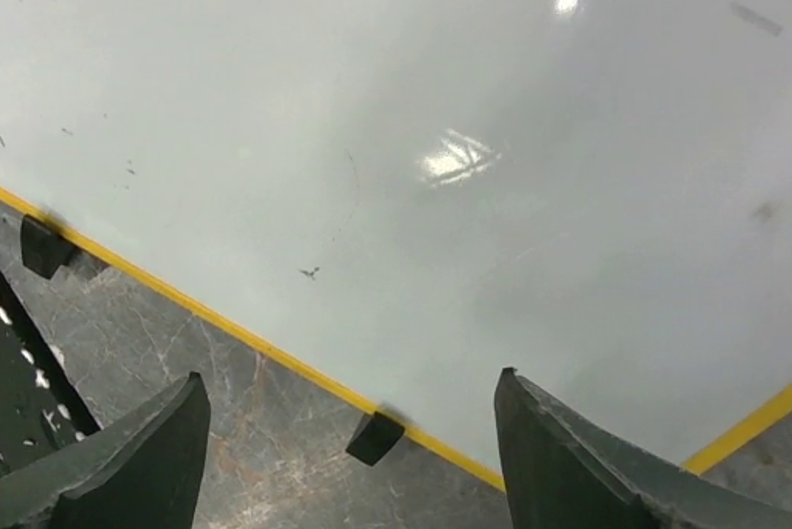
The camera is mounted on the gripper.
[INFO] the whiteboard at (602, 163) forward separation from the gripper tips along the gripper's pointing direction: 4 cm
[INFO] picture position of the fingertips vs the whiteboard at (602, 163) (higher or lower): lower
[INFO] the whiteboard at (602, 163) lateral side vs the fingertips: right
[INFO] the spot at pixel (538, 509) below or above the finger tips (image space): below
